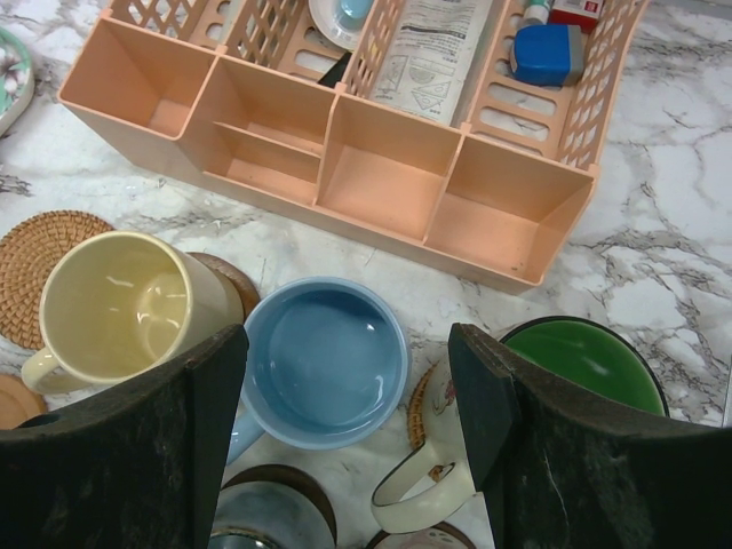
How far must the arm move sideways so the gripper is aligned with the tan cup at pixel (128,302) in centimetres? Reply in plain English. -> It's 15.5 cm to the left.
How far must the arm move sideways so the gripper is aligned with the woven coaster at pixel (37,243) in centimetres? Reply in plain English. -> It's 24.2 cm to the left.
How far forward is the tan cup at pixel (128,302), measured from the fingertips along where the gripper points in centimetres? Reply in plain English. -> The tan cup at pixel (128,302): 10.2 cm.
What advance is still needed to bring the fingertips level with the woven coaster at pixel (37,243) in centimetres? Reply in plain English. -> It's 15.8 cm.
